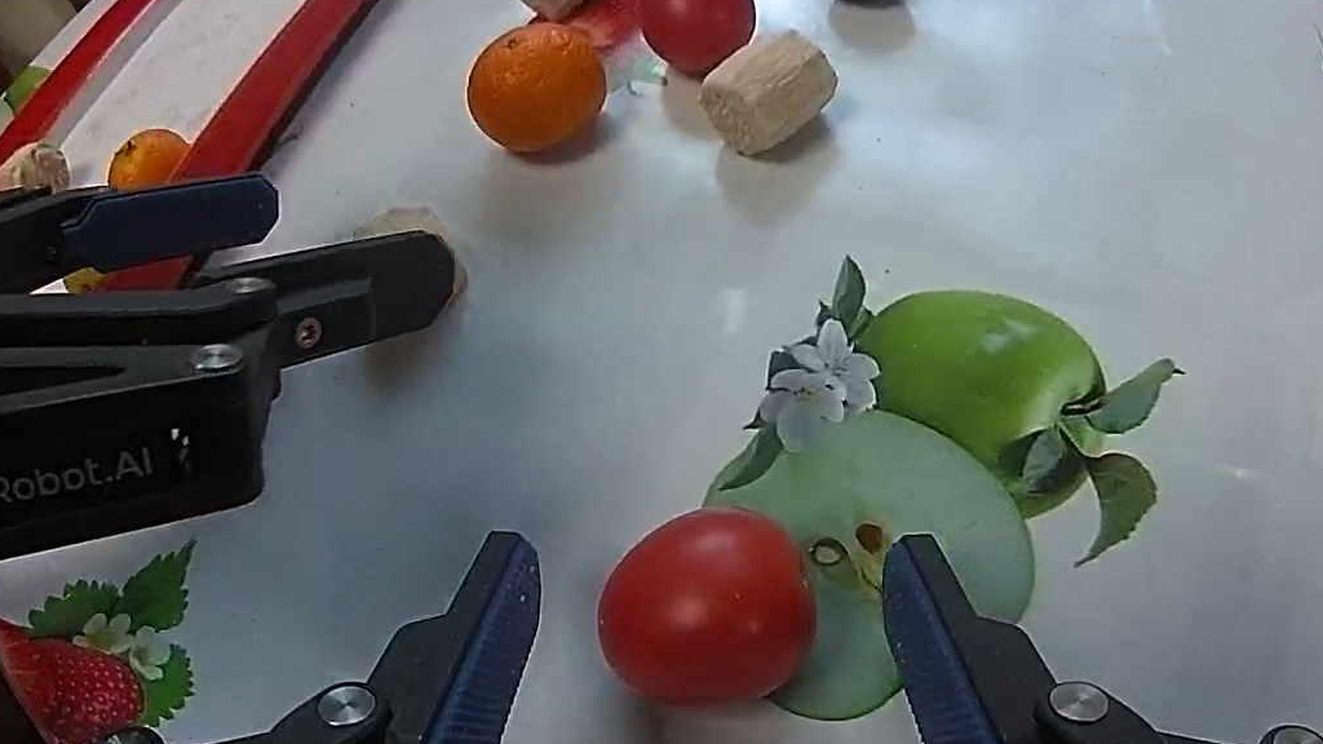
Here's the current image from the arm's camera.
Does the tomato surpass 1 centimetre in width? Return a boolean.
True
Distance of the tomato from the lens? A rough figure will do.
11 centimetres
